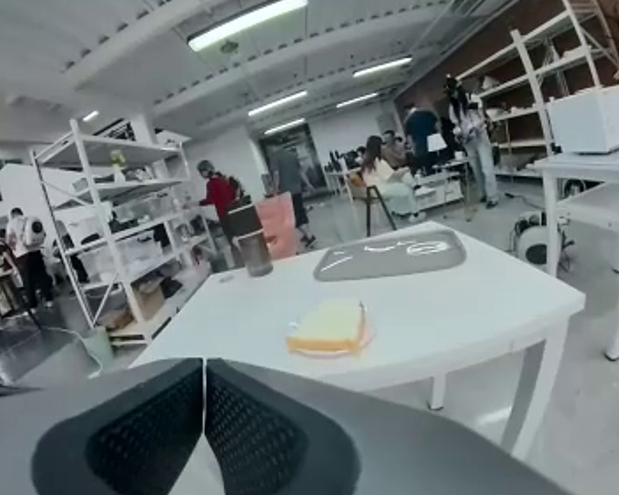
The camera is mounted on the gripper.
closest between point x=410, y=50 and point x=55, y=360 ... Point x=55, y=360
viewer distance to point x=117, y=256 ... 1.63 meters
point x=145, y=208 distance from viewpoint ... 2.44 meters
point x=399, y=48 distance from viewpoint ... 5.01 meters
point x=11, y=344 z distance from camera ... 1.54 meters
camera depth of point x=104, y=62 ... 1.70 meters
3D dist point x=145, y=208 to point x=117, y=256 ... 1.00 meters
